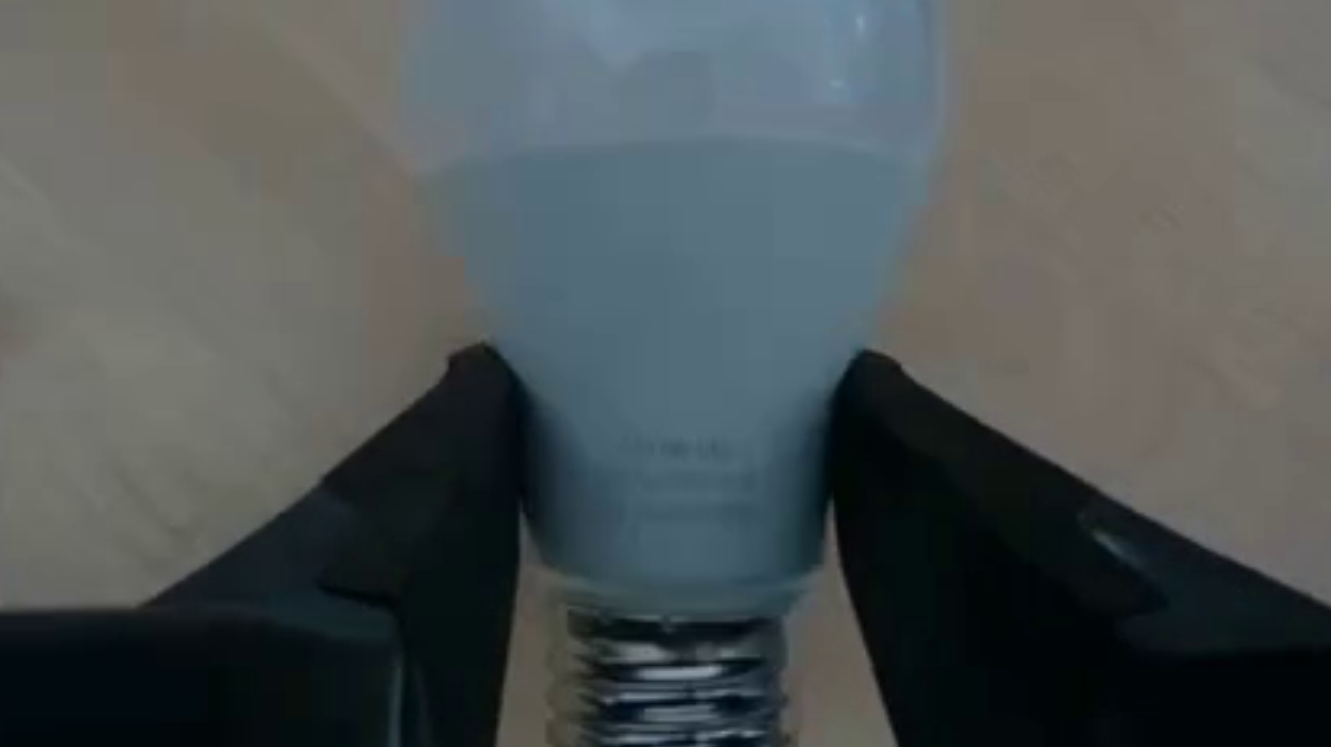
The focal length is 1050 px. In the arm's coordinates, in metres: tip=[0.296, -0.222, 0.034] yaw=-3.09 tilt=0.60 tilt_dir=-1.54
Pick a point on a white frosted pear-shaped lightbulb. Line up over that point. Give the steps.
White frosted pear-shaped lightbulb: at (671, 123)
Spot straight below the gripper: (680, 402)
Offset right in the image ≈ -0.003 m
Offset up in the image ≈ 0.023 m
Image right, in the arm's axes = (cos(yaw), sin(yaw)) = (cos(-3.09), sin(-3.09)) = (-0.999, -0.052)
Image up, in the arm's axes = (-sin(yaw), cos(yaw)) = (0.052, -0.999)
Move = offset right × image right + offset up × image up = -0.003 × (-0.999, -0.052) + 0.023 × (0.052, -0.999) = (0.004, -0.023) m
New position = tip + move = (0.296, -0.222) + (0.004, -0.023) = (0.300, -0.245) m
Length of the move = √(0.004² + (-0.023)²) = 0.023 m
Lined up before moving (within 0.02 m)? 0.023 ≥ 0.02, so no
